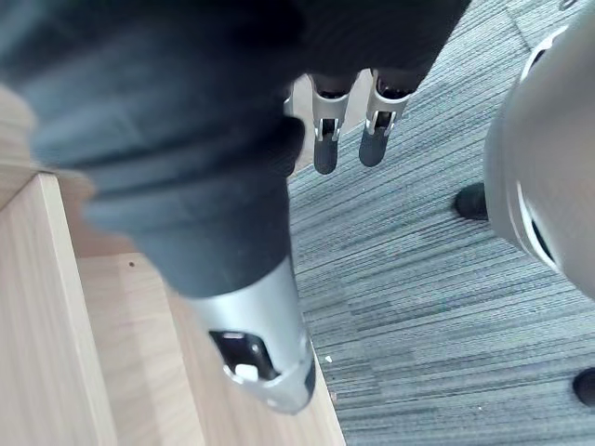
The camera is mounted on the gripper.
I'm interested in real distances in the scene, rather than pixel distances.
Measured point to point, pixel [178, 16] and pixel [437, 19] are 48 mm apart.
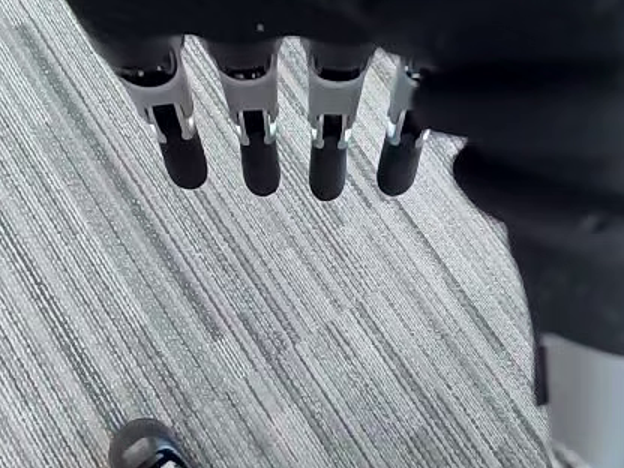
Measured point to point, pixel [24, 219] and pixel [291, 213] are 279 mm apart.
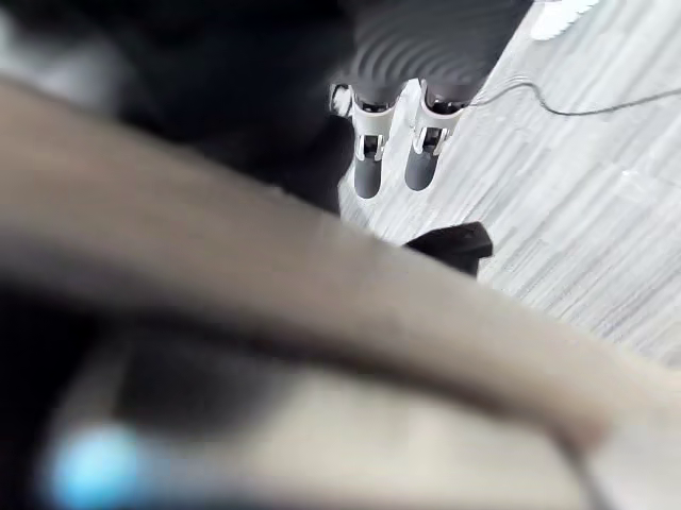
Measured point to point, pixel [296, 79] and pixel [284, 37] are 6 mm apart.
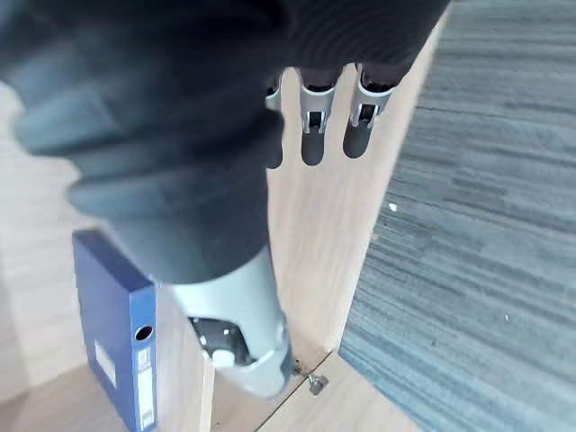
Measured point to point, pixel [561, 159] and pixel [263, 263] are 585 mm apart.
